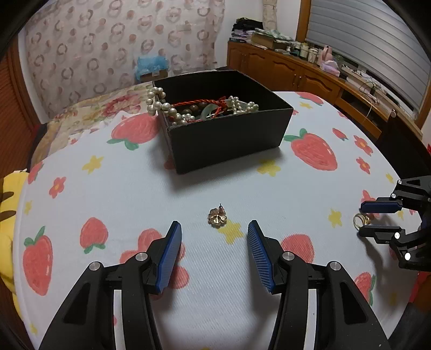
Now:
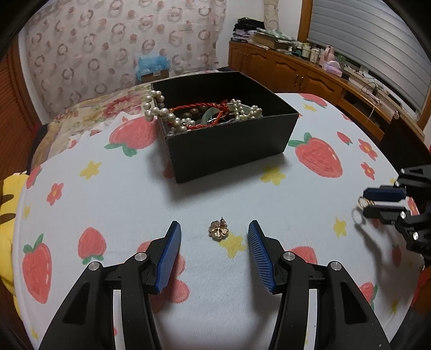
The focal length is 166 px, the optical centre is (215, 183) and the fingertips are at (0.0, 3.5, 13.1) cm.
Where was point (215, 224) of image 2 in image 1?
[214, 211]
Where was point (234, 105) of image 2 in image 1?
[232, 102]
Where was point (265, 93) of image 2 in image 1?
[261, 90]
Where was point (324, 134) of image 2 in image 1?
[319, 130]
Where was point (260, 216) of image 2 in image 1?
[257, 208]
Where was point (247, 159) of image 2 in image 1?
[244, 152]
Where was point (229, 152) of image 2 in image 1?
[227, 145]
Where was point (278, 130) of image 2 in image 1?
[273, 125]
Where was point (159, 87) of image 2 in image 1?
[160, 85]
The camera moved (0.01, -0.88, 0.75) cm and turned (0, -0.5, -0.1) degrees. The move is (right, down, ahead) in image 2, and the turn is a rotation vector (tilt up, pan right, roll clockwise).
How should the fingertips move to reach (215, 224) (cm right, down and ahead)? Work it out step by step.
Same point in image 1: (214, 211)
Lens distortion: small
With the camera's turn undone = (214, 211) rotated by (0, 0.5, 0.1) degrees = (215, 211)
Disparity in y = 211 - 224 = -13 px
Pixels from centre = 211 - 183 = 28 px
Depth = (focal length · move down - pixels from centre · move ahead) / disparity = (166 · (-0.88) - 28 · 0.75) / (-13) = (-146.08 - 21) / (-13) = -167.08 / (-13) = 12.9 cm
Right of the camera = (x - centre x) · depth / focal length = (215 - 215) · 12.9 / 166 = 0.0 cm
Down from the camera = (y - centre y) · depth / focal length = (224 - 183) · 12.9 / 166 = 3.2 cm
Offset = (right, down, depth) - fingertips = (0.0, 3.2, 12.9) - (0.0, 3.5, 13.1) = (0.0, -0.3, -0.2) cm
Between the fingers? yes
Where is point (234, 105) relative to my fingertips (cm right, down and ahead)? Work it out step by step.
Same point in image 1: (232, 102)
Lens distortion: small
With the camera's turn undone = (232, 102) rotated by (0, 0.5, 0.1) degrees = (234, 102)
Disparity in y = 102 - 105 = -3 px, too small to triangulate
Estimated depth ≈ 17.5 cm
Right of the camera ≈ 2.2 cm
Down from the camera ≈ -8.9 cm
Offset = (right, down, depth) - fingertips = (2.2, -8.9, 17.5) - (0.0, 3.5, 13.1) = (2.2, -12.4, 4.4) cm
Between the fingers? no
